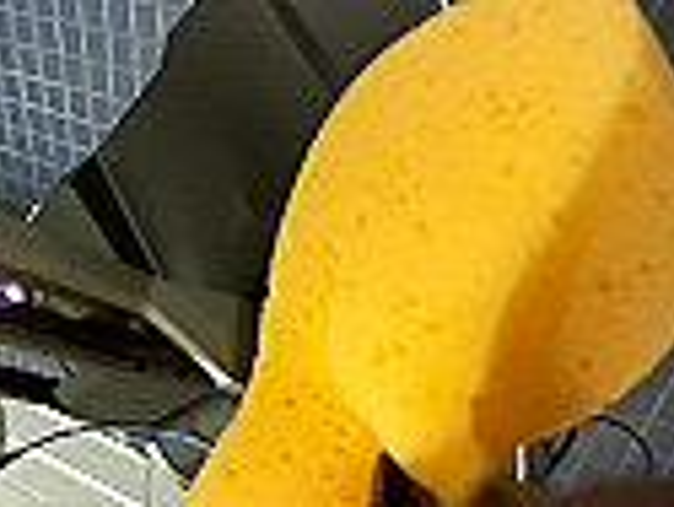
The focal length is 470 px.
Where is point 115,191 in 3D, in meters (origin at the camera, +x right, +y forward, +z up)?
(-0.259, 0.558, 0.073)

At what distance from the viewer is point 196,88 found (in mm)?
424

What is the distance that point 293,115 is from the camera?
0.378 m

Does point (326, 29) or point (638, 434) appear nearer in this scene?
point (326, 29)

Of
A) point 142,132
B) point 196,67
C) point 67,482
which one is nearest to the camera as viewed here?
point 196,67

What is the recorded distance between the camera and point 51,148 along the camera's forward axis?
0.914 m

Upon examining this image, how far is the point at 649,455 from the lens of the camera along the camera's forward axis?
2.213 ft

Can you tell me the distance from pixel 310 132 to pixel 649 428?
2.184 ft

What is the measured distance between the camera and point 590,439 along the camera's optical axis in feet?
2.329

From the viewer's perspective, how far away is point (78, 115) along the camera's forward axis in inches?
33.69

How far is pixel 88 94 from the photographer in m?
0.826

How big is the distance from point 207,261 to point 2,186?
0.791 metres

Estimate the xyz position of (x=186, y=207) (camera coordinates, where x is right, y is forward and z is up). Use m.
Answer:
(-0.157, 0.497, 0.048)

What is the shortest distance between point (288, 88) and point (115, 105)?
0.567 m

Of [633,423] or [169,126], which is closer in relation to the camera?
[169,126]

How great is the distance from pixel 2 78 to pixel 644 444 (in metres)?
1.254

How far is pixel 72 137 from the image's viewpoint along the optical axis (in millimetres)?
881
